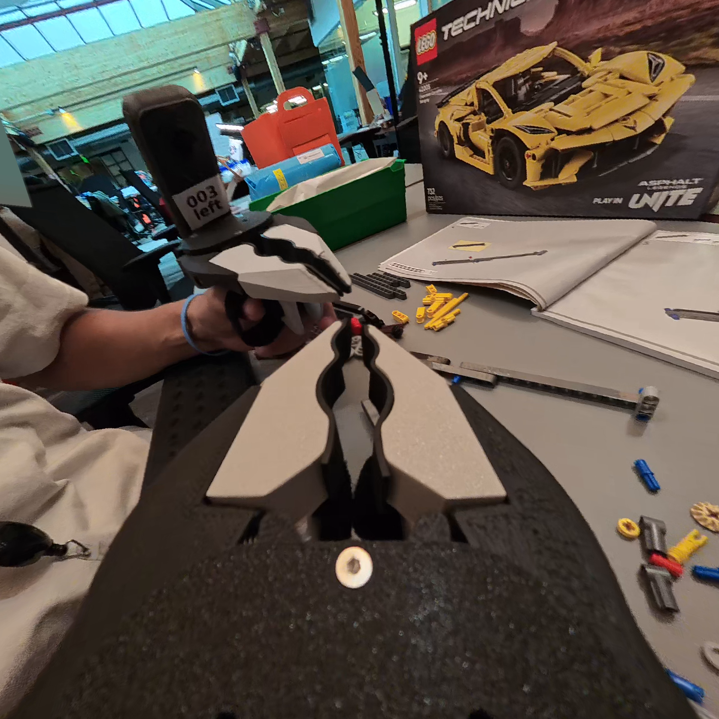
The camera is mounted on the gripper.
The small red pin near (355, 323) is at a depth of 15 cm.
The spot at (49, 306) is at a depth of 32 cm.
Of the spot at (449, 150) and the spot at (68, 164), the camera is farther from the spot at (68, 164).
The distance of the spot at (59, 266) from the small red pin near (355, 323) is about 301 cm.
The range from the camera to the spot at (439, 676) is 4 cm.
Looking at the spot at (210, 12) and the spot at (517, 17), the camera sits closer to the spot at (517, 17).
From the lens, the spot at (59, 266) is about 216 cm away.
